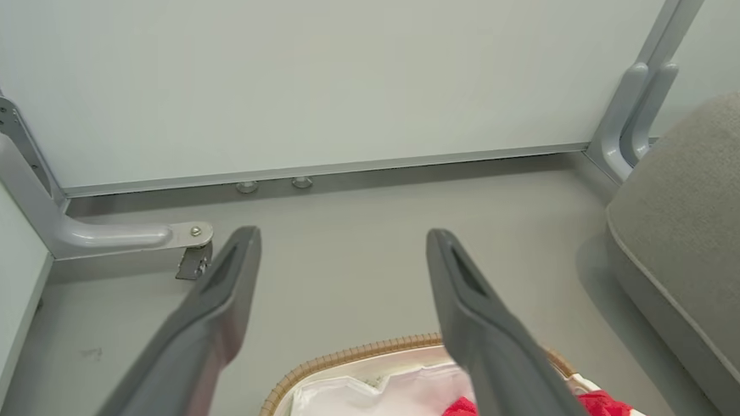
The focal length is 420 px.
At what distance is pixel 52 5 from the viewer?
1.444 ft

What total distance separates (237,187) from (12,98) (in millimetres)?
358

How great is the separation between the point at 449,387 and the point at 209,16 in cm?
51.6

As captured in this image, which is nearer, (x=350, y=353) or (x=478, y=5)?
(x=350, y=353)

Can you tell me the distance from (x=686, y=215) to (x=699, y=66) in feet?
1.509

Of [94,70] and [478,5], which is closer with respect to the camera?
[94,70]

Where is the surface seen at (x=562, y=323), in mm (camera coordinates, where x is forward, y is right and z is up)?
(615, 276, -167)

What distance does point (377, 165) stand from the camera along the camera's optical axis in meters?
0.736

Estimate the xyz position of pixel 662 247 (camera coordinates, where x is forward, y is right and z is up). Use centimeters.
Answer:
(52.2, 35.1, -4.8)

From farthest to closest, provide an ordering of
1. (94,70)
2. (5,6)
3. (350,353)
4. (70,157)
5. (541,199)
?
1. (541,199)
2. (70,157)
3. (94,70)
4. (5,6)
5. (350,353)

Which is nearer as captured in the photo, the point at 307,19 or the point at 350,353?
the point at 350,353

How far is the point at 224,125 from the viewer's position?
23.75 inches

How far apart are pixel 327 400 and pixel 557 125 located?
648 millimetres

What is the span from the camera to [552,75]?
0.707m

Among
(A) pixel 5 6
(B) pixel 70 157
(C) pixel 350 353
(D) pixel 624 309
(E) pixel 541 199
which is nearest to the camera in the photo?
(C) pixel 350 353

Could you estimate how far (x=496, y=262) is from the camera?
27.19 inches

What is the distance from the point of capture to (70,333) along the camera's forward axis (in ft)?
1.692

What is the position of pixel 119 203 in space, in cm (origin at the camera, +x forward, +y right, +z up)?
(69.9, -44.7, 0.9)

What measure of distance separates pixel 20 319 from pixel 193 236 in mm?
224

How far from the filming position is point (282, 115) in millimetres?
618

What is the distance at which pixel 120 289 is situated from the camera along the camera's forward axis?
0.574 meters

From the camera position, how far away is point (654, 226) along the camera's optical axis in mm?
531

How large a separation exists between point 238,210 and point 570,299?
0.557m
